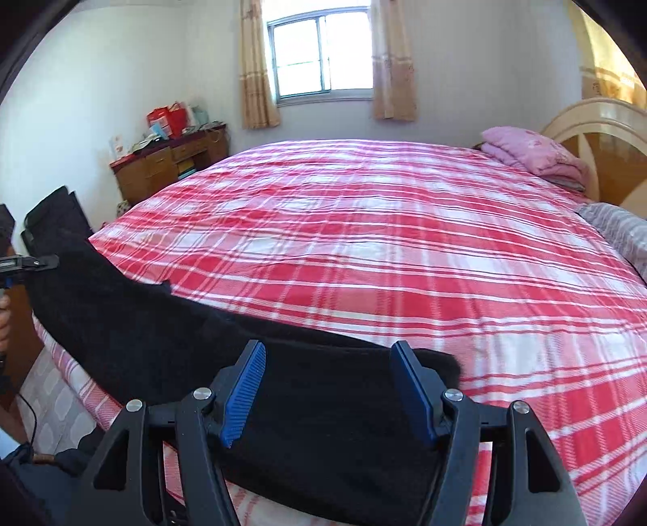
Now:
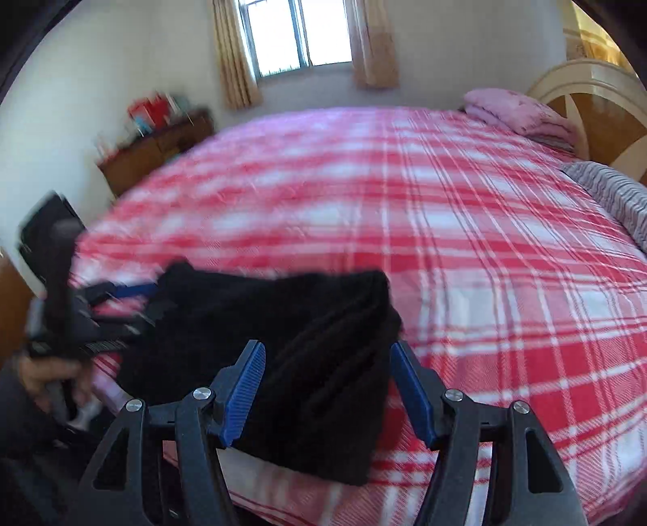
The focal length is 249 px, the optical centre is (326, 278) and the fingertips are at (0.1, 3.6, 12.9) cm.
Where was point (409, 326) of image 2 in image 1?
[466, 374]
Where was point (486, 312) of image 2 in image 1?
[531, 359]
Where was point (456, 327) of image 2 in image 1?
[508, 374]
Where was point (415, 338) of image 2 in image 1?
[471, 384]
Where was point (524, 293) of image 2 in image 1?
[560, 338]
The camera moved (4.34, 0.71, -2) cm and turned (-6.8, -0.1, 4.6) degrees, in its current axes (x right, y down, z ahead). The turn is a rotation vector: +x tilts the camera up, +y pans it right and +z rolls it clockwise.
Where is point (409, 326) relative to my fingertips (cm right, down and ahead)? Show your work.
In image 1: (466, 374)
Lens distortion: too large to triangulate
Estimated depth ≈ 19.4 cm
Right of the camera ≈ 6.8 cm
Down from the camera ≈ 3.9 cm
Offset = (right, down, depth) - fingertips = (6.8, 3.9, 19.4) - (0.1, 3.6, 12.9) = (6.7, 0.3, 6.5) cm
Would closing now pinch that exact spot? no
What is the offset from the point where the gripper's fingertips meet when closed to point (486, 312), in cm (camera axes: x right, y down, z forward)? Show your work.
In image 1: (531, 359)
Lens distortion: too large to triangulate
Estimated depth ≈ 17.8 cm
Right of the camera ≈ 13.6 cm
Down from the camera ≈ 2.9 cm
Offset = (right, down, depth) - fingertips = (13.6, 2.9, 17.8) - (0.1, 3.6, 12.9) = (13.5, -0.7, 4.9) cm
Would closing now pinch that exact spot? no
